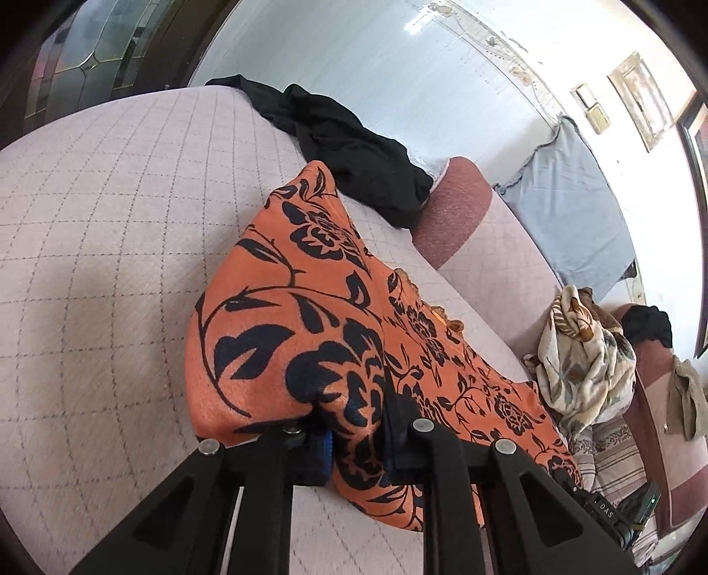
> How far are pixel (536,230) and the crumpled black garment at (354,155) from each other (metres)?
about 0.537 m
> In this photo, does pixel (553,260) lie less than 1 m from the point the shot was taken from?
yep
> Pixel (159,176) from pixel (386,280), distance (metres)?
about 0.250 m
